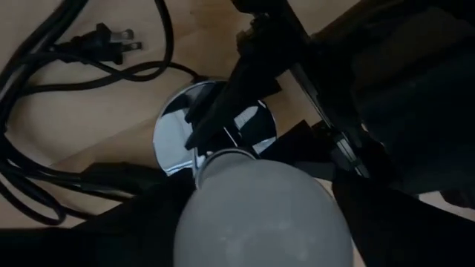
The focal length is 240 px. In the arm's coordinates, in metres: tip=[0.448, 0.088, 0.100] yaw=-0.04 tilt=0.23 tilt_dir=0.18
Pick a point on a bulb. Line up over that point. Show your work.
Bulb: pixel (260, 216)
Spot straight below the gripper: (263, 176)
Gap right in the picture ≈ -0.012 m
Gap up in the picture ≈ 0.007 m (measured in the arm's xy plane; from this camera angle, the point appears below the landing spot)
Picture right, in the arm's axes = (cos(yaw), sin(yaw)) = (cos(-0.04), sin(-0.04)) = (0.999, -0.040)
Picture up, in the arm's axes = (-sin(yaw), cos(yaw)) = (0.040, 0.999)
Move = gap right * picture right + gap up * picture up = -0.012 * (0.999, -0.040) + 0.007 * (0.040, 0.999) = (-0.012, 0.007) m
Goal = tip + move = (0.448, 0.088) + (-0.012, 0.007) = (0.436, 0.095) m
Distance to move = sqrt((-0.012)^2 + 0.007^2) = 0.014 m
Lined up before the move (within 0.02 m)? 0.014 < 0.02, so yes
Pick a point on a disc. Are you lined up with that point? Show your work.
Disc: pixel (179, 122)
Spot straight below the gripper: (263, 176)
Gap right in the picture ≈ -0.037 m
Gap up in the picture ≈ 0.004 m
Picture right, in the arm's axes = (cos(yaw), sin(yaw)) = (cos(-0.04), sin(-0.04)) = (0.999, -0.040)
Picture up, in the arm's axes = (-sin(yaw), cos(yaw)) = (0.040, 0.999)
Move = gap right * picture right + gap up * picture up = -0.037 * (0.999, -0.040) + 0.004 * (0.040, 0.999) = (-0.037, 0.005) m
Goal = tip + move = (0.448, 0.088) + (-0.037, 0.005) = (0.411, 0.093) m
Distance to move = sqrt((-0.037)^2 + 0.005^2) = 0.037 m
Lined up (within 0.02 m)? 0.037 >= 0.02, so no
